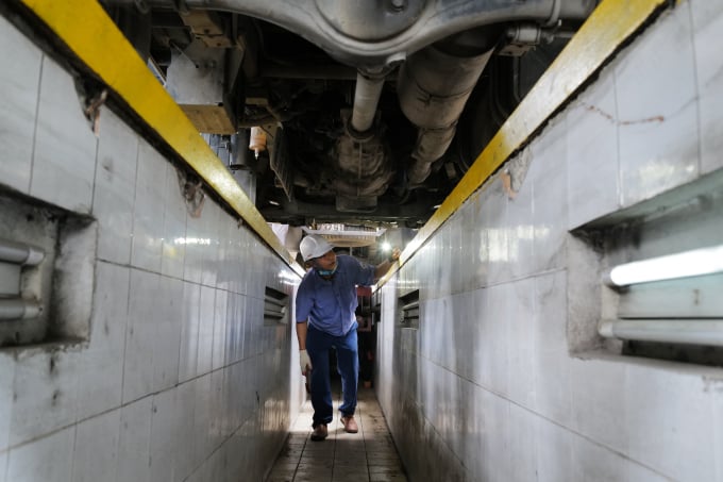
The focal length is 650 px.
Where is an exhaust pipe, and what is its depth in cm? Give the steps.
Location: (436, 100)
Opposite edges: (413, 184), (449, 52)
Size in the image = sqrt((449 - 413)^2 + (184 - 52)^2) = 137 px
Actual size: about 69.4 cm
Distance = focal length * actual size / size in the image = 650 * 69.4 / 137 = 329.3 cm
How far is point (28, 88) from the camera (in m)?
2.081
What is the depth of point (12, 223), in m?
2.125
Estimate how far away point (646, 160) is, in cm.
208.8
